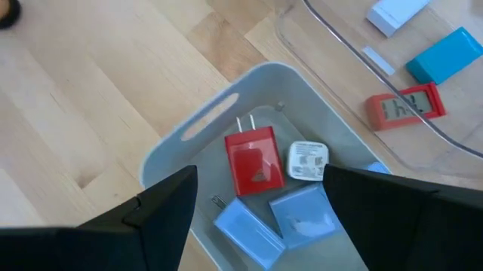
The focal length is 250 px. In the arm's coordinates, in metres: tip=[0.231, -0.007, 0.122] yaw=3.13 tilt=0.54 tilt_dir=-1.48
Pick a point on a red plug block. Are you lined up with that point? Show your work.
Red plug block: at (253, 162)
Spot straight below the gripper: (260, 177)
Error right in the picture: about -0.006 m
Error up in the picture: about 0.014 m
Picture right, in the arm's axes = (cos(yaw), sin(yaw)) = (cos(3.13), sin(3.13)) = (-1.000, 0.012)
Picture up, in the arm's axes = (-sin(yaw), cos(yaw)) = (-0.012, -1.000)
Move = error right * picture right + error up * picture up = -0.006 * (-1.000, 0.012) + 0.014 * (-0.012, -1.000) = (0.006, -0.014) m
New position = tip + move = (0.231, -0.007) + (0.006, -0.014) = (0.237, -0.021) m
Length of the move = sqrt(0.006^2 + (-0.014)^2) = 0.015 m
Lined up (within 0.02 m)? 0.015 < 0.02, so yes
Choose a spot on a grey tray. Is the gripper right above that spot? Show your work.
Grey tray: at (181, 143)
Spot straight below the gripper: (260, 177)
Error right in the picture: about -0.062 m
Error up in the picture: about 0.027 m
Picture right, in the arm's axes = (cos(yaw), sin(yaw)) = (cos(3.13), sin(3.13)) = (-1.000, 0.012)
Picture up, in the arm's axes = (-sin(yaw), cos(yaw)) = (-0.012, -1.000)
Move = error right * picture right + error up * picture up = -0.062 * (-1.000, 0.012) + 0.027 * (-0.012, -1.000) = (0.062, -0.028) m
New position = tip + move = (0.231, -0.007) + (0.062, -0.028) = (0.293, -0.035) m
Length of the move = sqrt(0.062^2 + (-0.028)^2) = 0.068 m
Lined up (within 0.02 m)? 0.068 >= 0.02, so no
